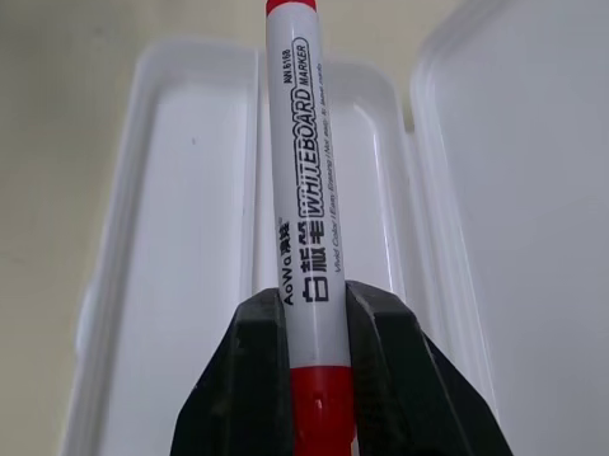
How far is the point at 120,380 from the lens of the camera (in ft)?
0.464

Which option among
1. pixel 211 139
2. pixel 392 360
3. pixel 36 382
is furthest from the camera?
pixel 211 139

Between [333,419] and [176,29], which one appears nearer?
[333,419]

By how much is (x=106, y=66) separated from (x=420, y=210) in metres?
0.136

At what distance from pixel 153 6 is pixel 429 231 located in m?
0.157

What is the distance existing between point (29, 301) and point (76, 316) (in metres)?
0.015

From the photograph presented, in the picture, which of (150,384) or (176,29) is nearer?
(150,384)

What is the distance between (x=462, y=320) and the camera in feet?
0.536

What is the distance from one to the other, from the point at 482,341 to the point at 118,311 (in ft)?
0.375

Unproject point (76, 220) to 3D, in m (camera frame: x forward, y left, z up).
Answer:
(0.163, 0.076, 0.003)

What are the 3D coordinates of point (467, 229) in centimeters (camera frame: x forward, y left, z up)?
(17.3, -5.4, -0.1)

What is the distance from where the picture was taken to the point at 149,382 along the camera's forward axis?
143mm

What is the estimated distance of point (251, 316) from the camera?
0.261 feet

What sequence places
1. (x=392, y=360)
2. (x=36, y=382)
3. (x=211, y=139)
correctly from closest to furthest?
(x=392, y=360) → (x=36, y=382) → (x=211, y=139)

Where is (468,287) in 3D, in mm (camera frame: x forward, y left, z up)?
(168, -53, -20)

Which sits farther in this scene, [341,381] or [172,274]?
[172,274]

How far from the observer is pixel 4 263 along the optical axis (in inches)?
5.85

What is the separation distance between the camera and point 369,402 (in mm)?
75

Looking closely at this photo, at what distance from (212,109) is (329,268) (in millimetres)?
127

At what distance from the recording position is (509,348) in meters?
0.149

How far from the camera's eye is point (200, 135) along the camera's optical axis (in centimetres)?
19.4

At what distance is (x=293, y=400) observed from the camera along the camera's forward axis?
0.085 metres
